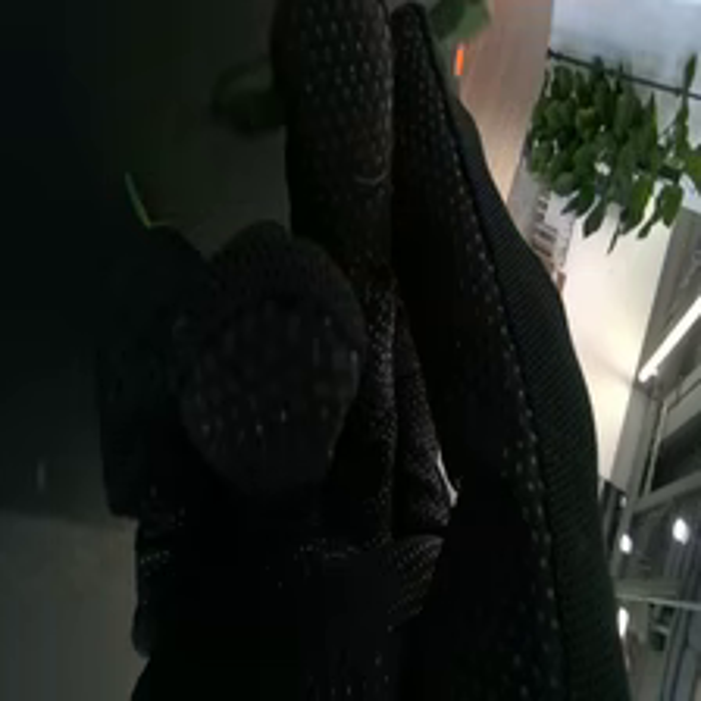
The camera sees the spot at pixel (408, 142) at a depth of 7 centimetres.
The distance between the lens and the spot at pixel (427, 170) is 7 centimetres.
